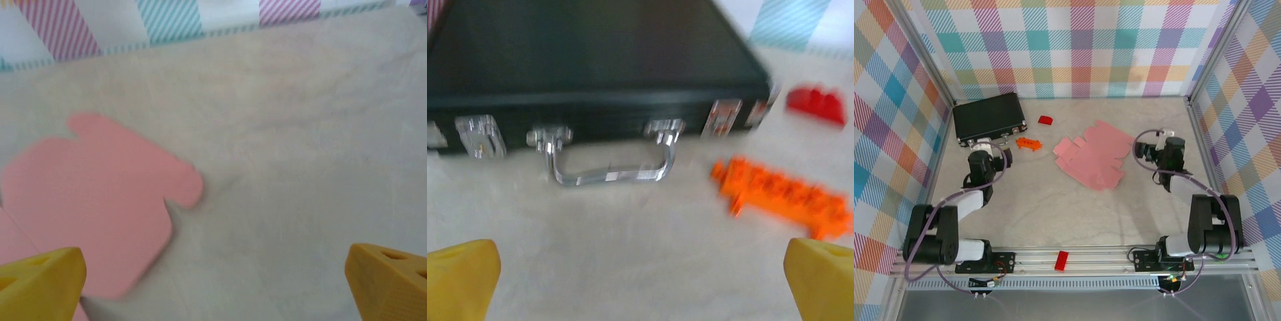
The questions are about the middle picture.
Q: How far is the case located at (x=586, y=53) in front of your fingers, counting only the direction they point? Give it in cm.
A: Around 18 cm forward.
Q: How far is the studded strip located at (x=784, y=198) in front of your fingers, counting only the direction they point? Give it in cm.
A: Around 12 cm forward.
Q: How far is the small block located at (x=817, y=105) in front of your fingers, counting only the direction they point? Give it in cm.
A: Around 23 cm forward.
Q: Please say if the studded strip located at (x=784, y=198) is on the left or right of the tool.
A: Right.
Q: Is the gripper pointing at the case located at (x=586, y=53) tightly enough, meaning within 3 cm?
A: no
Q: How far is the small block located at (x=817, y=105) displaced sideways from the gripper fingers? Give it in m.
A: It's 0.19 m right.
